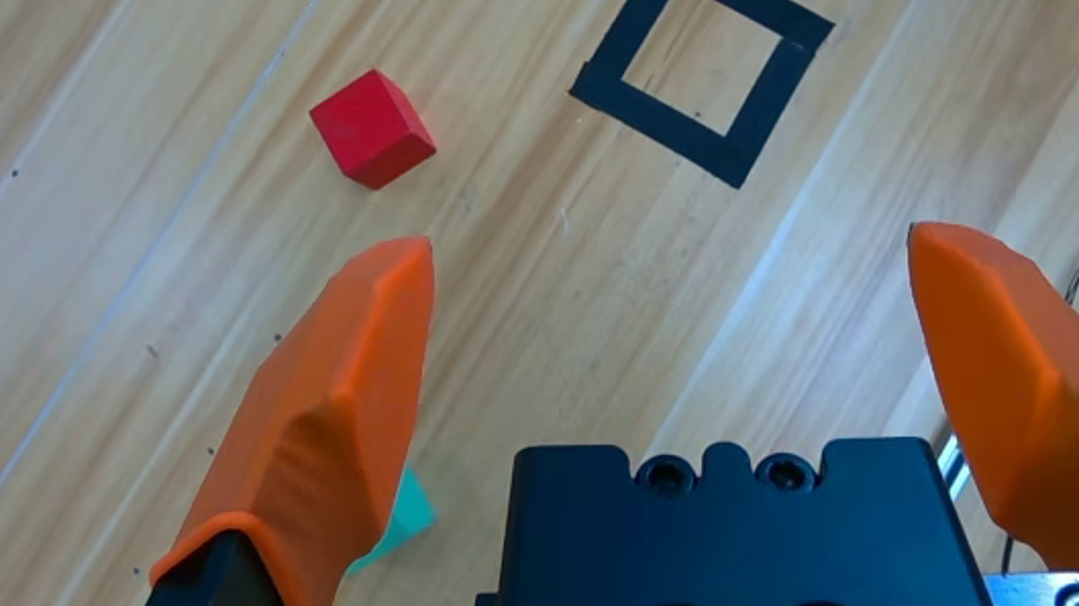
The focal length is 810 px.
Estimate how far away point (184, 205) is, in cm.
43.6
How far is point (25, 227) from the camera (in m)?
0.443
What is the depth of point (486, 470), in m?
0.399
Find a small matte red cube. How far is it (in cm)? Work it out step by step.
Position in the image: (376, 137)
Edge pixels: (345, 88), (400, 174)
Span in pixels = √((400 − 345)² + (174 − 88)²) = 102 px
Real span ≈ 5.1 cm
Distance = focal length × real span / span in pixels = 810 × 5.1 / 102 = 40.5 cm
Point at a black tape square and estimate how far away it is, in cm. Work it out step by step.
Position in the image: (727, 156)
Edge pixels: (620, 13), (784, 105)
Span in pixels = √((784 − 620)² + (105 − 13)²) = 188 px
Real span ≈ 10.0 cm
Distance = focal length × real span / span in pixels = 810 × 10.0 / 188 = 43.1 cm
